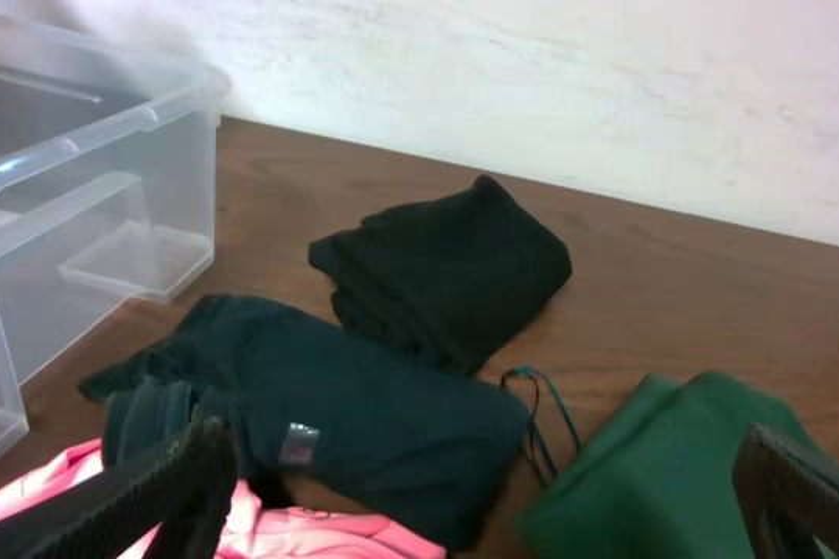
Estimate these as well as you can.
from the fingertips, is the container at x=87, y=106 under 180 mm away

No

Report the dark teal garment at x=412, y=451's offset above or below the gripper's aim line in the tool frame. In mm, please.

Down by 98 mm

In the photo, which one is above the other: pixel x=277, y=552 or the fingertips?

The fingertips

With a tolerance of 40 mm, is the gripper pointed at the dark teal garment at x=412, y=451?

No

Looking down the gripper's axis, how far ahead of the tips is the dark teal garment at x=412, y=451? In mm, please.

106 mm

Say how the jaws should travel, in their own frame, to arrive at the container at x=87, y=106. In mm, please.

Left by 267 mm, up by 37 mm and forward by 276 mm

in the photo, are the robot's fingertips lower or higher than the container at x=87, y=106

Lower

